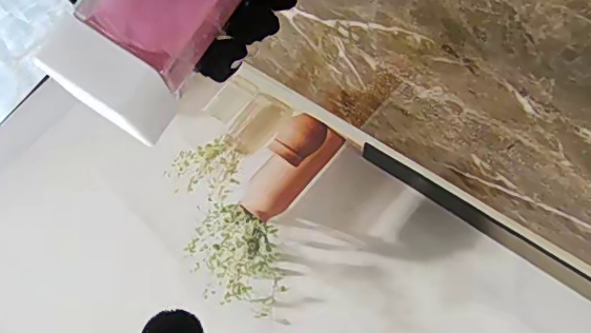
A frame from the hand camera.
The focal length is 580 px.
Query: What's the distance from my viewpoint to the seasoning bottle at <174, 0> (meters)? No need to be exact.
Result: Around 0.29 m.
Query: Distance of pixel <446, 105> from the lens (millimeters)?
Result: Around 471 mm.
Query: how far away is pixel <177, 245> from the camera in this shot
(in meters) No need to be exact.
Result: Around 0.83 m.
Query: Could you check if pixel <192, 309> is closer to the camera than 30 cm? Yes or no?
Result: No.
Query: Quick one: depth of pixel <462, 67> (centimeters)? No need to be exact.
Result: Around 41 cm.
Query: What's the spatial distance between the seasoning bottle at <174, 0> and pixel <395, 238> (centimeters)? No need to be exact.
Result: Around 47 cm.
